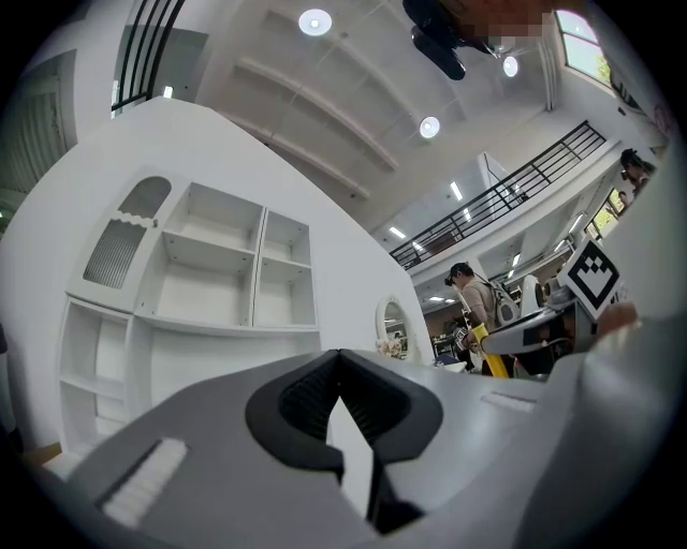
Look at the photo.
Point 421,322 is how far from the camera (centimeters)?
196.7 cm

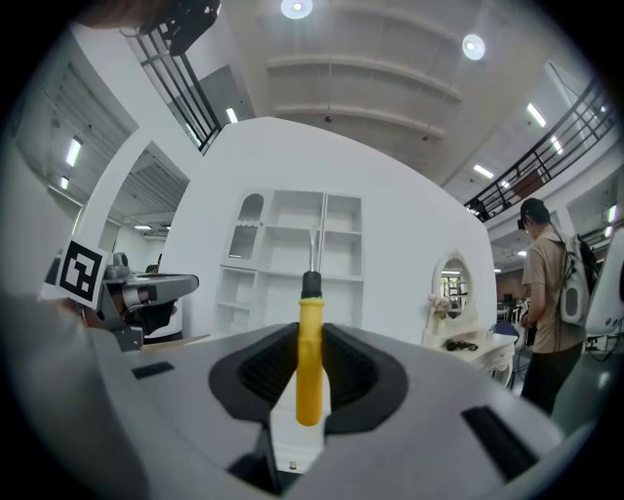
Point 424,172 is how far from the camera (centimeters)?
386.5 cm

